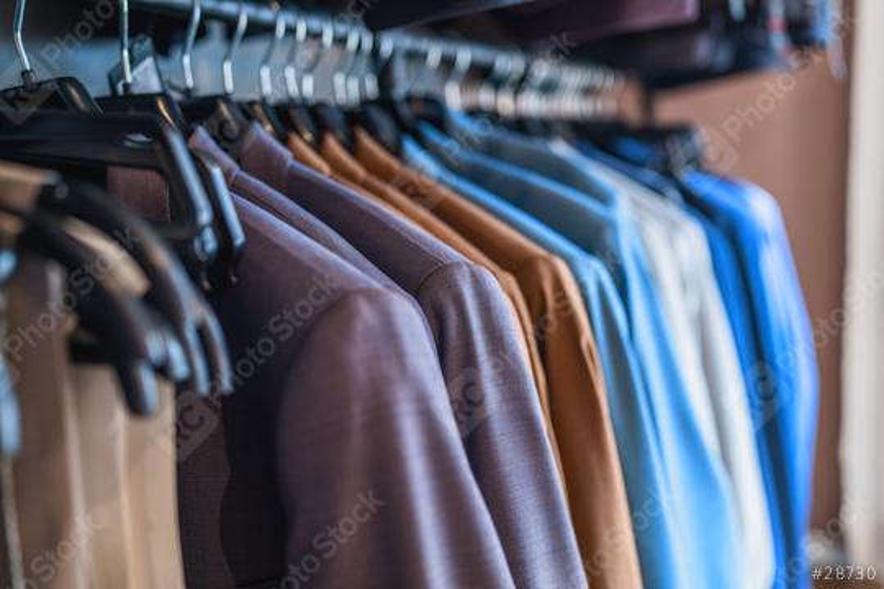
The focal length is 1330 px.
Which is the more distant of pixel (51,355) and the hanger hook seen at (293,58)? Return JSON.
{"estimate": "hanger hook seen at (293,58)"}
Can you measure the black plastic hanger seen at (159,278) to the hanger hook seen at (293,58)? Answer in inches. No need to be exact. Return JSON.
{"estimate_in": 28}
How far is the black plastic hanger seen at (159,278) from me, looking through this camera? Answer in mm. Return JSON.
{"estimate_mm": 1026}
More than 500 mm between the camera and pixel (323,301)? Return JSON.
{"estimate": true}
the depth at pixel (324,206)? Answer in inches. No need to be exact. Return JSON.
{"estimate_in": 54}
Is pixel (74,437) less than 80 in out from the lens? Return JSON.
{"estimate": true}
